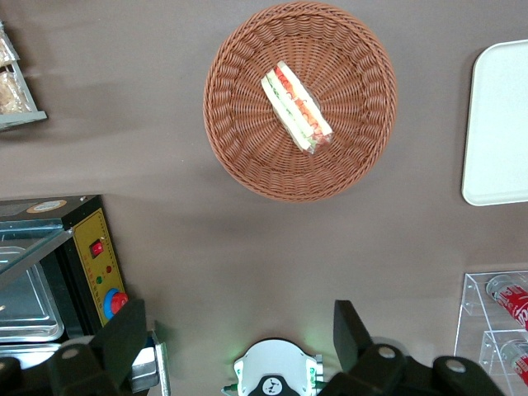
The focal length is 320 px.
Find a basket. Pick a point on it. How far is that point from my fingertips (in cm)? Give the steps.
Where the fingertips would meet: at (242, 304), depth ~ 16.3 cm
Basket: at (247, 157), depth ~ 55.3 cm
Ahead = object depth - fingertip depth = 55.3 - 16.3 = 39.0 cm
Right of the fingertips ~ -1.9 cm
Down from the fingertips ~ -13.0 cm
Total distance = sqrt(ahead**2 + right**2 + down**2) = sqrt(39.0**2 + (-1.9)**2 + (-13.0)**2) = 41.2 cm
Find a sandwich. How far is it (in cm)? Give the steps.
Location: (295, 107)
Opposite edges: (279, 118), (311, 97)
Span in the image = sqrt((311 - 279)**2 + (118 - 97)**2) = 38 px
Physical span ~ 5.3 cm
Distance = focal length * physical span / span in the image = 320 * 5.3 / 38 = 44.6 cm
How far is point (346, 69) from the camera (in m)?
0.501
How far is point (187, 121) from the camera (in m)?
0.555
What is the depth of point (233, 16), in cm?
49.5
